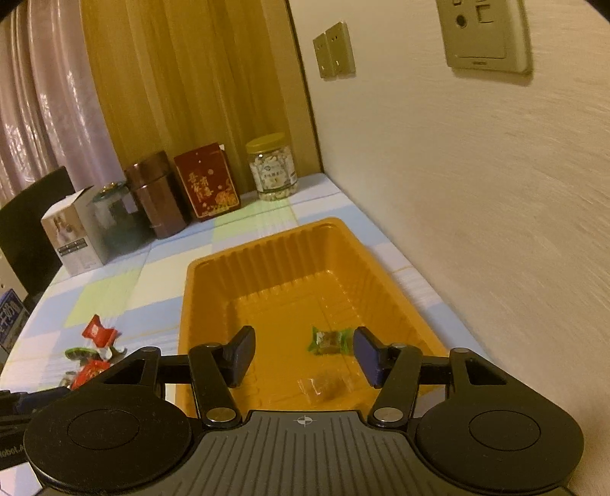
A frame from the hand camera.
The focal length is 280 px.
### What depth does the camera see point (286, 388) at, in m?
I'd estimate 0.262 m.

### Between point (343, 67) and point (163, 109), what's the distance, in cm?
Just about 44.4 cm.

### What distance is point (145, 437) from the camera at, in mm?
That's 44 mm.

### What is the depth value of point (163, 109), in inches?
Approximately 21.7 in.

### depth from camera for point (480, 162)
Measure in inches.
Estimated at 7.3 in.

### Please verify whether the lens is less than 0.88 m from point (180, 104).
Yes

